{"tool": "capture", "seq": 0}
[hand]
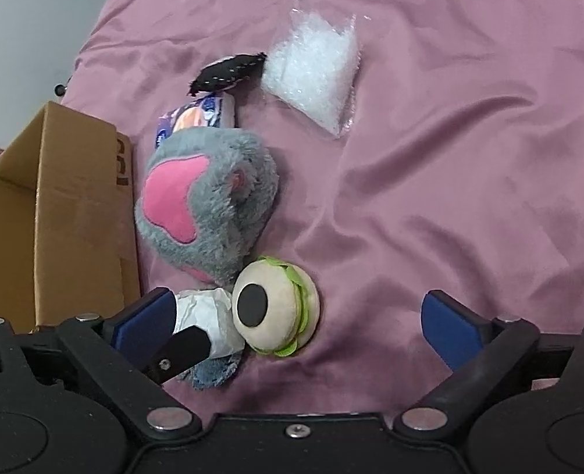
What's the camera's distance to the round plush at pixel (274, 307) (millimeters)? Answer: The round plush at pixel (274, 307) sits 220 millimetres from the camera.
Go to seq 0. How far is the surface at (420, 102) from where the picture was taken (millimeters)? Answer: The distance between the lens and the surface at (420, 102) is 221 millimetres.
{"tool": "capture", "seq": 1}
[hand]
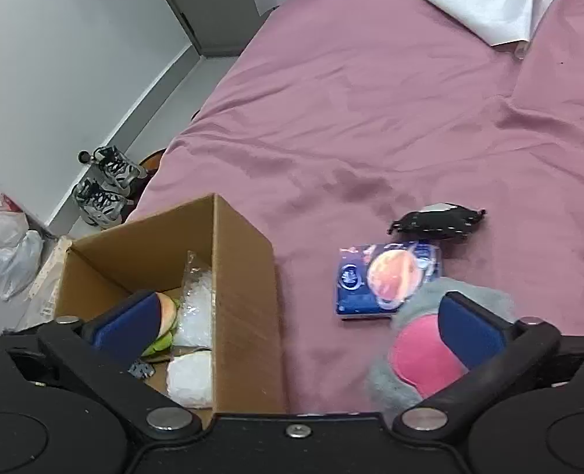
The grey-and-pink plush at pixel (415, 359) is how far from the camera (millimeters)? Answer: From where the picture was taken, the grey-and-pink plush at pixel (415, 359) is about 203 millimetres away.
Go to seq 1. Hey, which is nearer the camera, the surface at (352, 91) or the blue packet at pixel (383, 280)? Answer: Depth-wise, of the surface at (352, 91) and the blue packet at pixel (383, 280), the nearer is the blue packet at pixel (383, 280).
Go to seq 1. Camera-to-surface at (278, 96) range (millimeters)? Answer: In camera coordinates, the surface at (278, 96) has a depth of 474 millimetres.
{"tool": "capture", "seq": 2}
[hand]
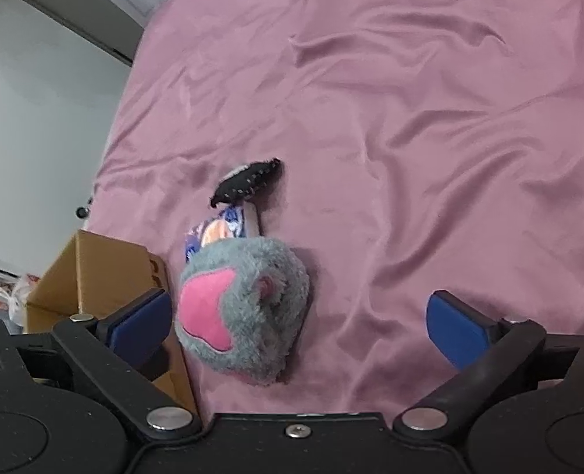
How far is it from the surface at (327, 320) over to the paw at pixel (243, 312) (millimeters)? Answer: The paw at pixel (243, 312) lies at a distance from the surface at (327, 320) of about 59 millimetres.
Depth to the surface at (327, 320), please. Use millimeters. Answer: The camera is separated from the surface at (327, 320) by 266 millimetres.
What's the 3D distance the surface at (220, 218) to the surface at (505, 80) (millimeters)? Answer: The surface at (220, 218) and the surface at (505, 80) are 229 millimetres apart.
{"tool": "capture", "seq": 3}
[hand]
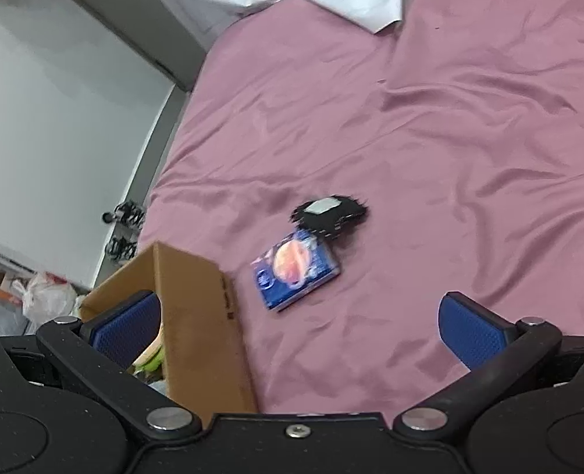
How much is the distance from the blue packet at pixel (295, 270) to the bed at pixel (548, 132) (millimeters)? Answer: The vector from the blue packet at pixel (295, 270) to the bed at pixel (548, 132) has a length of 230 millimetres.
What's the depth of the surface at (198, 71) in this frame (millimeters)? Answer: The surface at (198, 71) lies at roughly 1610 millimetres from the camera.
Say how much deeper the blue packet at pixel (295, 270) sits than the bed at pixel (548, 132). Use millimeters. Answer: Measured from the camera, the blue packet at pixel (295, 270) sits behind the bed at pixel (548, 132) by 90 millimetres.
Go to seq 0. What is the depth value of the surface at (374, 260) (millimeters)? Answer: The surface at (374, 260) is at a depth of 215 millimetres.
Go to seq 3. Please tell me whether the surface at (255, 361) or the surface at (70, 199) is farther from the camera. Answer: Checking the surface at (255, 361) against the surface at (70, 199), the farther from the camera turns out to be the surface at (70, 199).
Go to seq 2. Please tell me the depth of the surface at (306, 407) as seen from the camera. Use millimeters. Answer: The z-distance from the camera to the surface at (306, 407) is 259 millimetres.
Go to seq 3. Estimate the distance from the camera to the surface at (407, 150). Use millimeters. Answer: In camera coordinates, the surface at (407, 150) has a depth of 353 millimetres.
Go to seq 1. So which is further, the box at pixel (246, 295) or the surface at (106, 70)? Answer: As for the box at pixel (246, 295) and the surface at (106, 70), the farther away is the surface at (106, 70).
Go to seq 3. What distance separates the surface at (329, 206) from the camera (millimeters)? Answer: The distance from the camera to the surface at (329, 206) comes out to 355 millimetres.
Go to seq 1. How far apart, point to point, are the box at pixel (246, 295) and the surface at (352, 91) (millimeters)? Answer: The distance separating the box at pixel (246, 295) and the surface at (352, 91) is roughly 262 millimetres.
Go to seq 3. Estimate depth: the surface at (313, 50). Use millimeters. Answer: From the lens, the surface at (313, 50) is about 504 millimetres away.
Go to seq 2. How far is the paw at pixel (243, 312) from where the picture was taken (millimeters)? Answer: Relative to the camera, the paw at pixel (243, 312) sits at a depth of 233 millimetres.
